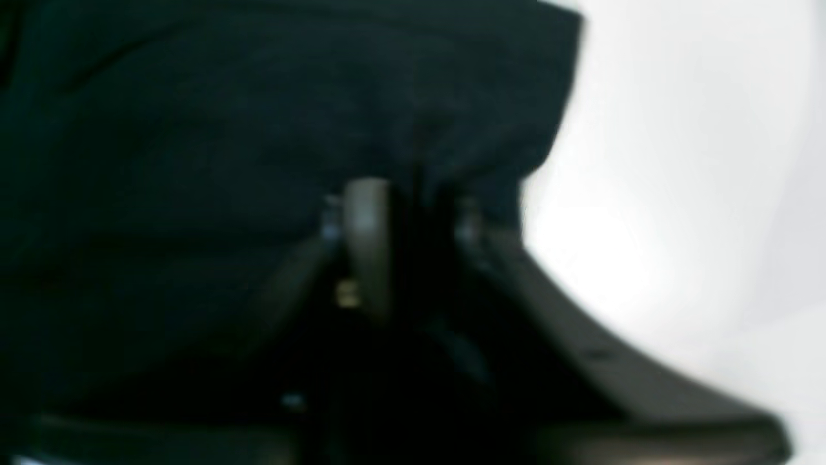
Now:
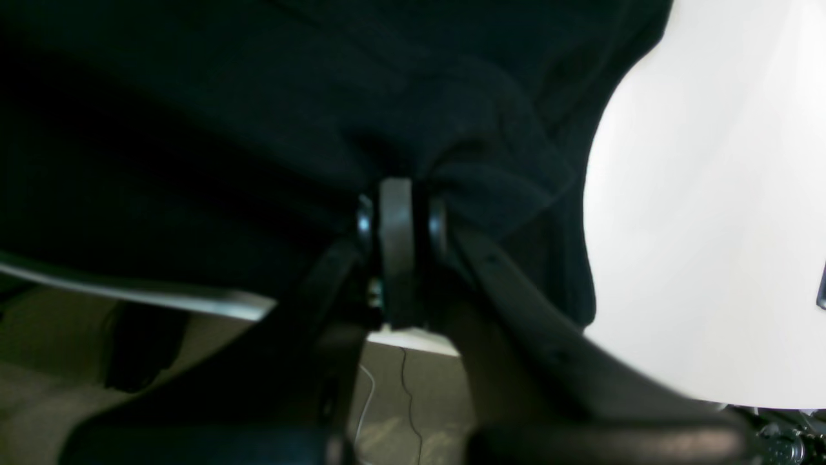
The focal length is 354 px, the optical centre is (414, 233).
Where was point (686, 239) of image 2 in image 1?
out of view
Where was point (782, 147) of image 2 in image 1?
out of view
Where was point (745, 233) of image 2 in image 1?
out of view
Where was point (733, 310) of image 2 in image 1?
out of view
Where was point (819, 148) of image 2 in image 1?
out of view
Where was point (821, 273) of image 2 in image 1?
out of view
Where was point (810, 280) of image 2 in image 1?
out of view
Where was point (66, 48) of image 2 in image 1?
out of view
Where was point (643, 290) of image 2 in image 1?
out of view
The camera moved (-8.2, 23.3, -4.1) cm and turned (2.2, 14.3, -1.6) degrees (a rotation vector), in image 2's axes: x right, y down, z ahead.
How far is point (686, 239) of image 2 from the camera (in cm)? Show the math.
In image 1: out of view, so can't triangulate
Depth by eye ≈ 23.3 cm
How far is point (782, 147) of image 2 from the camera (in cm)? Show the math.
In image 1: out of view, so can't triangulate
Depth by eye ≈ 25.0 cm
